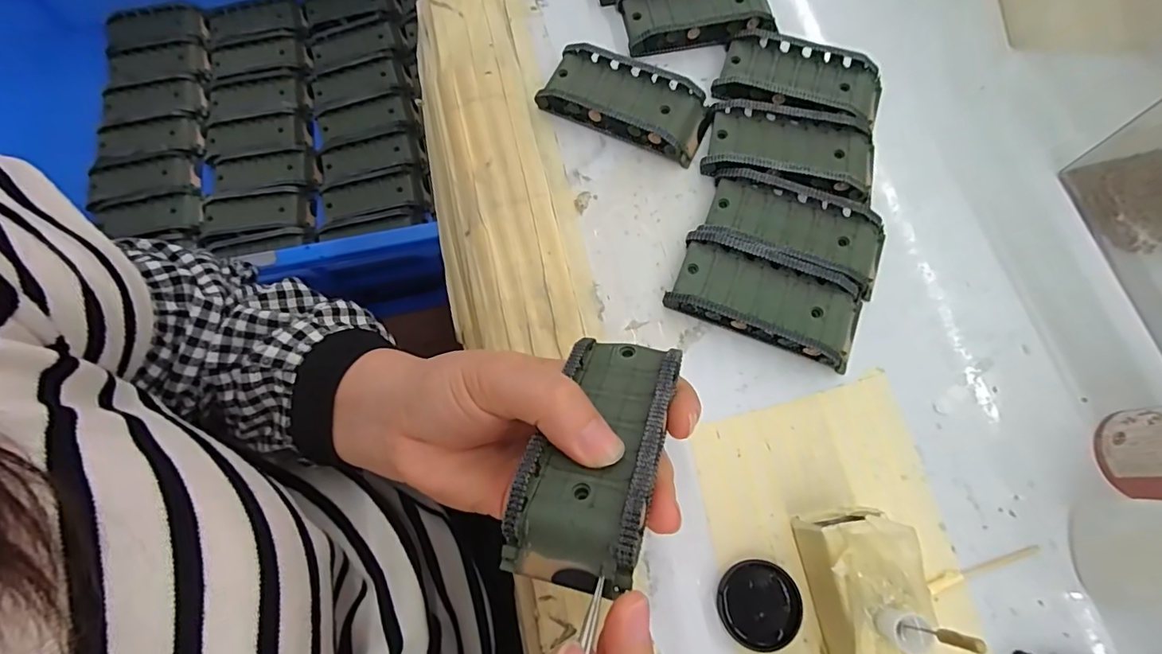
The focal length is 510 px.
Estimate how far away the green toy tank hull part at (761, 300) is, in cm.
26.9
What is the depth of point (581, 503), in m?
0.176
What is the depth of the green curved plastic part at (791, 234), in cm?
28.1
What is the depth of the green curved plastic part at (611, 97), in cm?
30.5
